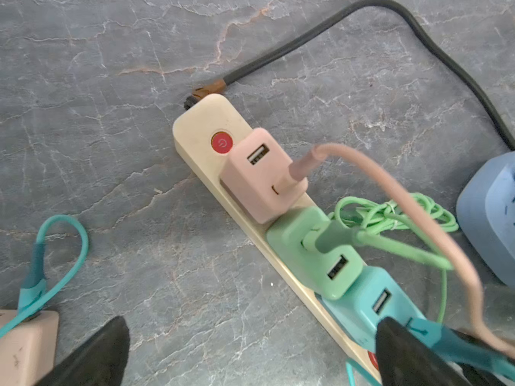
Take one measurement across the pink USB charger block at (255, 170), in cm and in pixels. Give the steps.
Physical span: about 3.9 cm
Edge pixels: (234, 145), (288, 209)
Span in pixels = sqrt((288 - 234)^2 + (209 - 145)^2) = 84 px
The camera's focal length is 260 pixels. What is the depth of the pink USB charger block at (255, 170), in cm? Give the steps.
Distance from the camera = focal length * physical span / span in pixels = 260 * 3.9 / 84 = 12.1 cm
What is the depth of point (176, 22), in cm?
21.7
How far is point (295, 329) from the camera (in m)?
0.191
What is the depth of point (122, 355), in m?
0.090
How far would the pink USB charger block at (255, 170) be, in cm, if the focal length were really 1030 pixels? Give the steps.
Distance from the camera = focal length * physical span / span in pixels = 1030 * 3.9 / 84 = 47.8 cm
